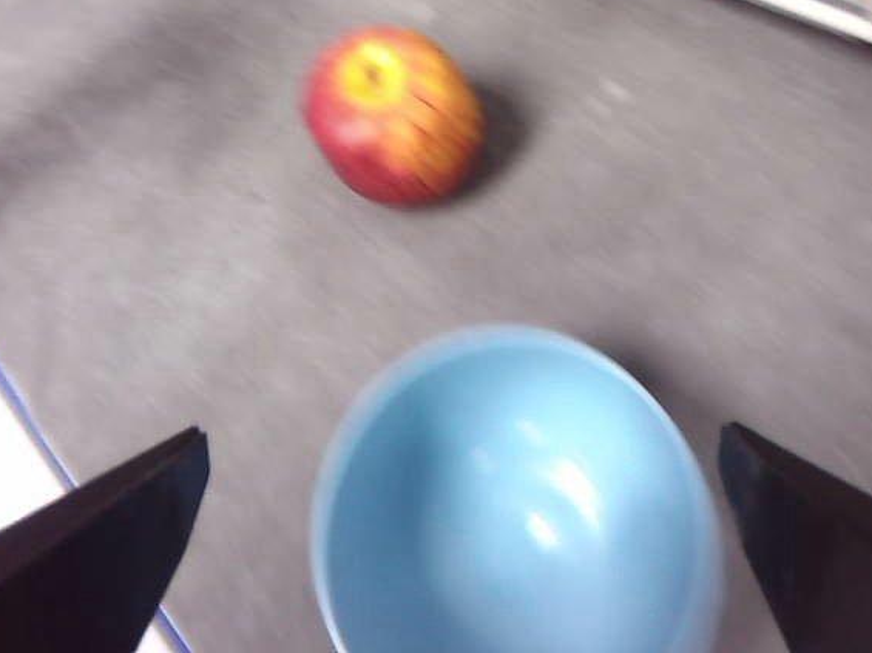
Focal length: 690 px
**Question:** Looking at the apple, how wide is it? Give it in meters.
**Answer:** 0.069

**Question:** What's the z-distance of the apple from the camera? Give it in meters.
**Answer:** 0.286

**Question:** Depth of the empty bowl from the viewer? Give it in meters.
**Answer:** 0.261

